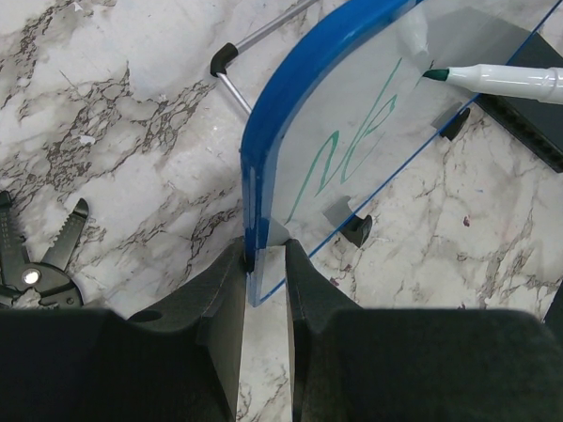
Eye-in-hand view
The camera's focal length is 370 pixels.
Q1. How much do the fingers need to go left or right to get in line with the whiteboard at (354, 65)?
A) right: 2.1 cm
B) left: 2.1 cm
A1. A) right: 2.1 cm

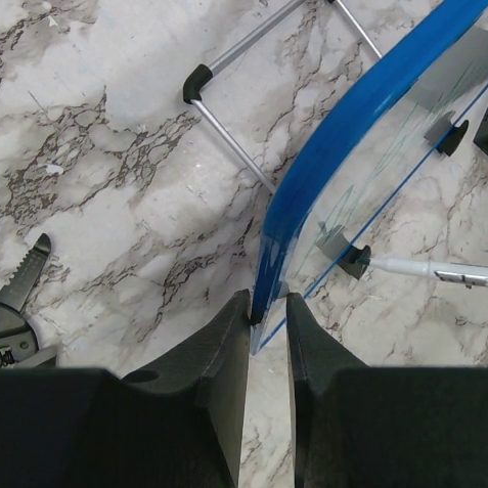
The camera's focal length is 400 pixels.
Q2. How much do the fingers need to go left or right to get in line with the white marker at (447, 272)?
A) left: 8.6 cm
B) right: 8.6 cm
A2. B) right: 8.6 cm

